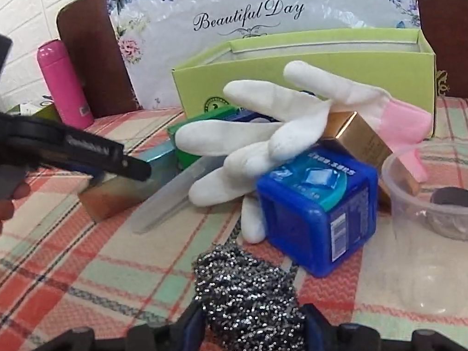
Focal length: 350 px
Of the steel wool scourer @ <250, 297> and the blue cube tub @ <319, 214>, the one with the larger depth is the blue cube tub.
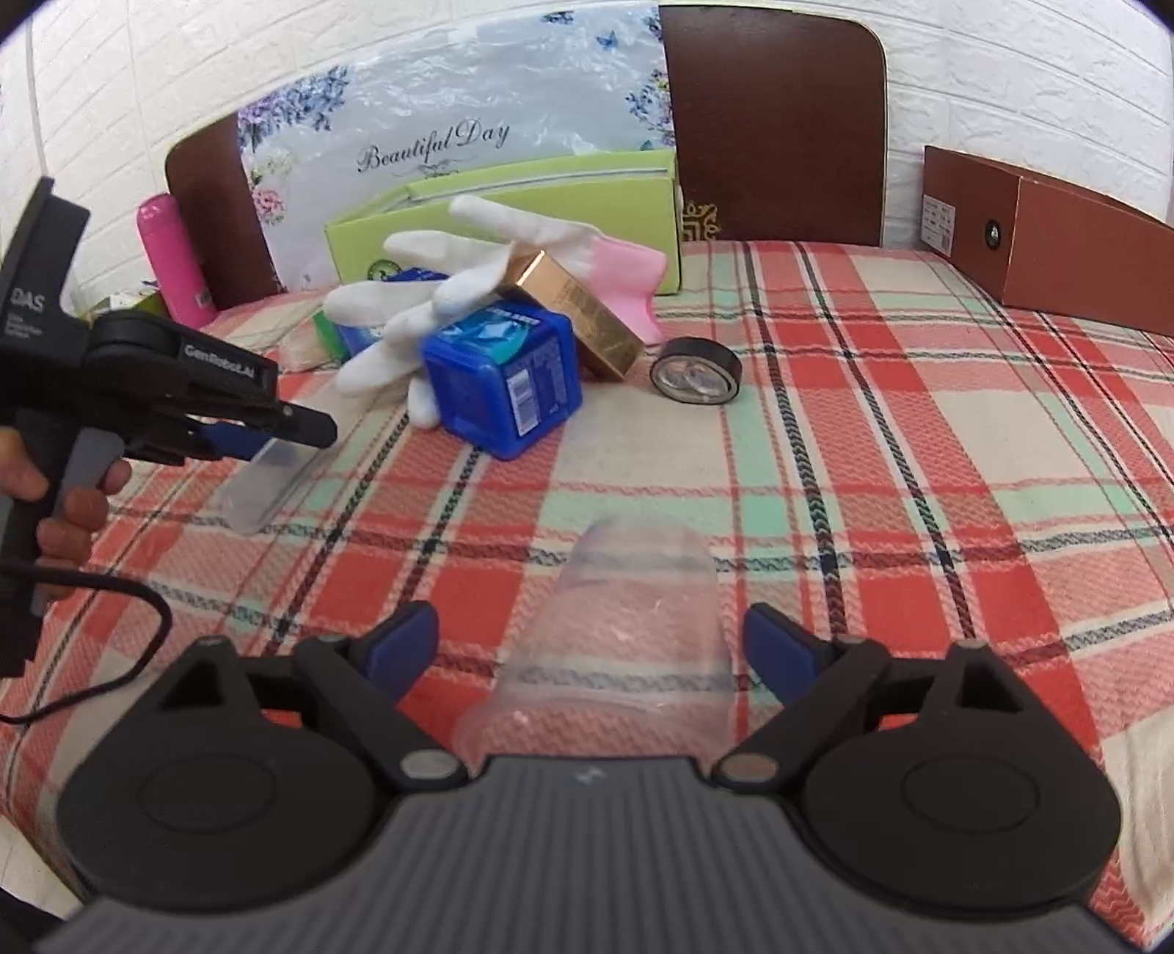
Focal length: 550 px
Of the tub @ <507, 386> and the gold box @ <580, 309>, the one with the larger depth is the gold box.
